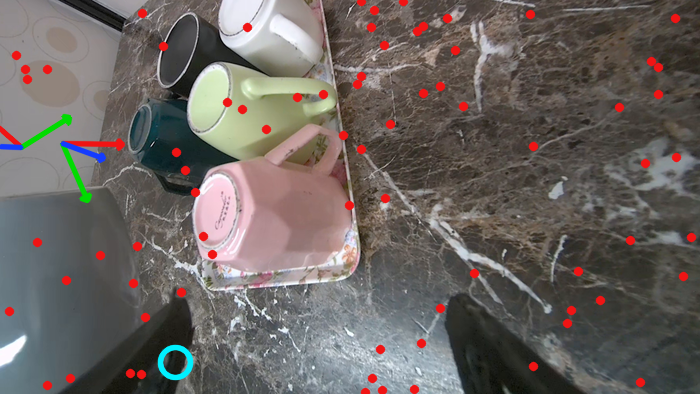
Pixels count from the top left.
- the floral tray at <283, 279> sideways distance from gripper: 37 millimeters to the left
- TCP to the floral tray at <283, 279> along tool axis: 118 millimeters
